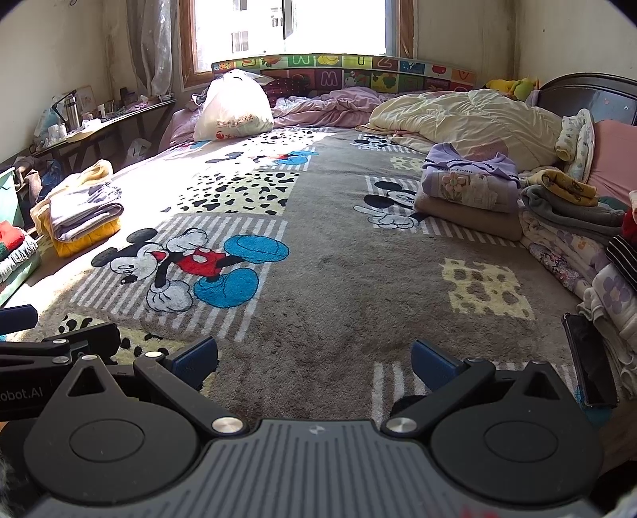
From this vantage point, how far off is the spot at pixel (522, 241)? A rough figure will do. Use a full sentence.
The estimated depth of the spot at pixel (522, 241) from the camera is 480 mm.
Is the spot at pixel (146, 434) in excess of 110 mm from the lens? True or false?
false
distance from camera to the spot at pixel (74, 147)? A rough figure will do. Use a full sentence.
In this image, the depth of the spot at pixel (74, 147) is roughly 1030 mm.
